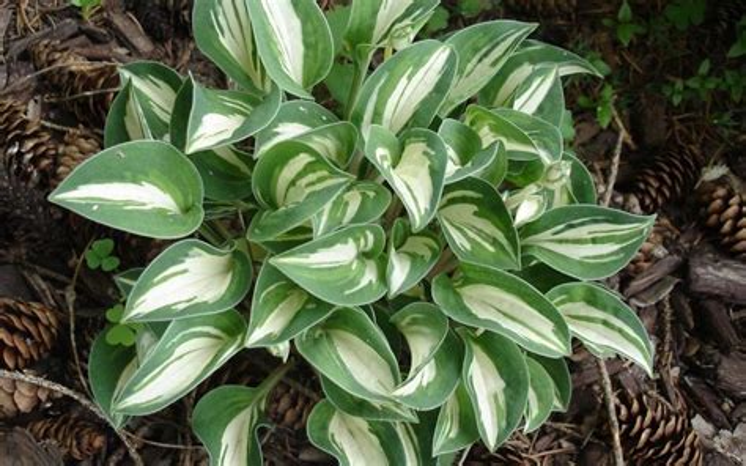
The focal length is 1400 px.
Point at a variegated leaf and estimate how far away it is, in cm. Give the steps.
Position in the image: (136, 189)
Edge pixels: (60, 184), (202, 196)
Size in pixels = sqrt((202 - 60)^2 + (196 - 184)^2) = 143 px
Real size: about 8.2 cm
Distance = focal length * real size / size in pixels = 1400 * 8.2 / 143 = 80.3 cm
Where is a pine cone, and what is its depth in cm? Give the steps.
Position in the image: (77, 81)
Edge pixels: (38, 43), (107, 109)
Size in pixels = sqrt((107 - 38)^2 + (109 - 43)^2) = 95 px
Real size: about 6.9 cm
Distance = focal length * real size / size in pixels = 1400 * 6.9 / 95 = 101.7 cm
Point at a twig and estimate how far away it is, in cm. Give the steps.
Position in the image: (73, 317)
Edge pixels: (88, 241), (88, 394)
Size in pixels = 394 - 241 = 153 px
Real size: about 10.4 cm
Distance = focal length * real size / size in pixels = 1400 * 10.4 / 153 = 95.2 cm
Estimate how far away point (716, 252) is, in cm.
103.7
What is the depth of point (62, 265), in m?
0.976
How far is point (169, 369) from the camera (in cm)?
82.2
